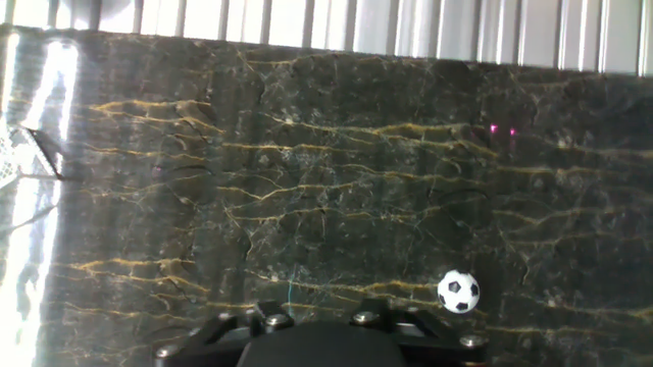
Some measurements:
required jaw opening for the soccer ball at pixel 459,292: 3.4 centimeters
